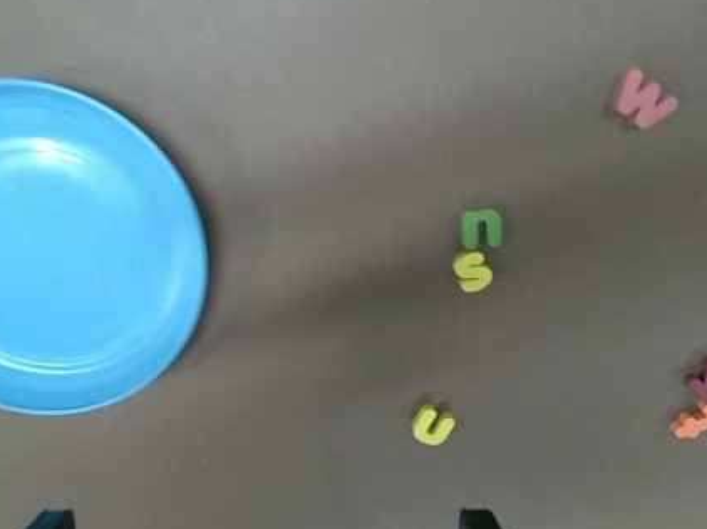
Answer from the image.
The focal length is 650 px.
In the photo, the blue plate at (27, 255) is found to the left of the gripper.
Counting only the direction the gripper points, the blue plate at (27, 255) is ahead of the jaw tips by 8.9 in.
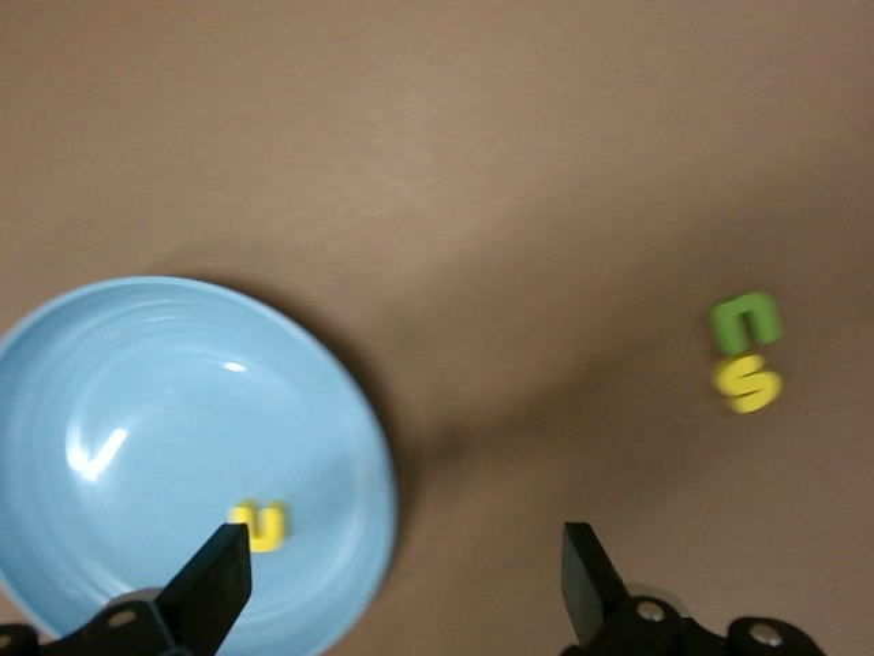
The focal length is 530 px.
In the photo, the blue plate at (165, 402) is found to the left of the gripper.
Counting only the direction the gripper points, the blue plate is ahead of the jaw tips by 3.4 in.
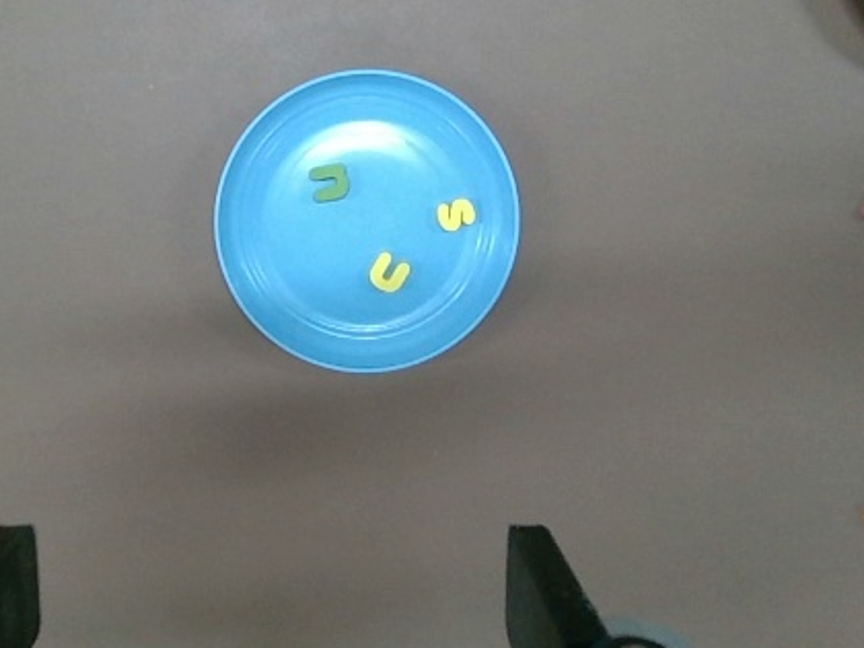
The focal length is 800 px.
In the photo, the blue plate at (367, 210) is found to the right of the gripper.
Counting only the direction the gripper points, the blue plate is ahead of the jaw tips by 14.8 in.
